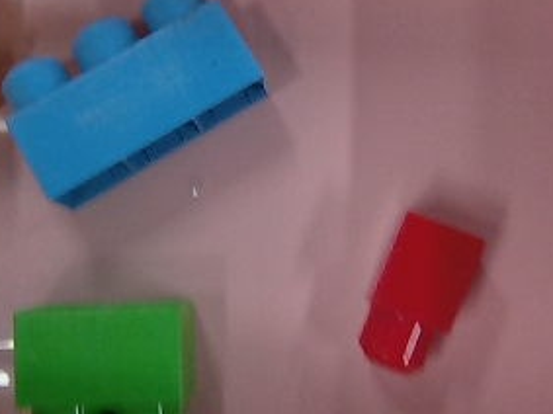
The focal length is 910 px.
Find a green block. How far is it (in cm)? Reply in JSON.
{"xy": [88, 360], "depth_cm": 35.5}
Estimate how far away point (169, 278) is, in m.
0.390
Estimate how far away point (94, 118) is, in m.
0.359
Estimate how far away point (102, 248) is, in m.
0.392
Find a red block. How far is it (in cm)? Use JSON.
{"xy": [428, 276], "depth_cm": 37.0}
